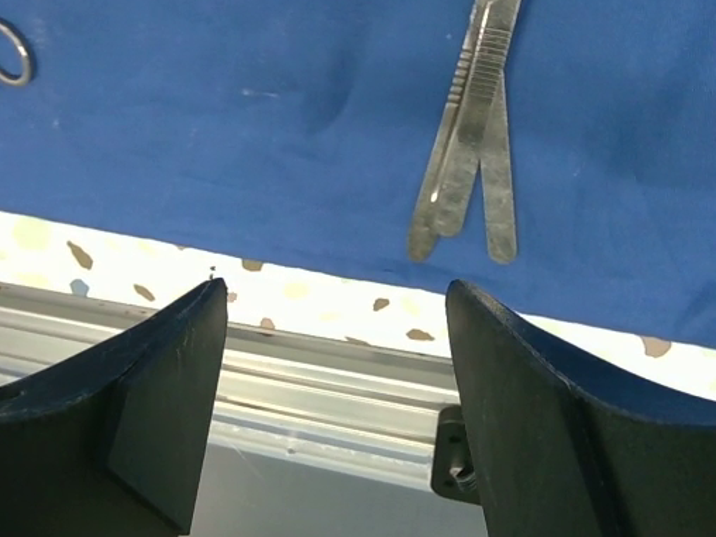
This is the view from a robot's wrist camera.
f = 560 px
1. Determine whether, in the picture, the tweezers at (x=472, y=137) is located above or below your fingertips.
above
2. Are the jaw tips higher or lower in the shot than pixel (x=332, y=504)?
higher
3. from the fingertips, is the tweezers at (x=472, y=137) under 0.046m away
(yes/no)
no
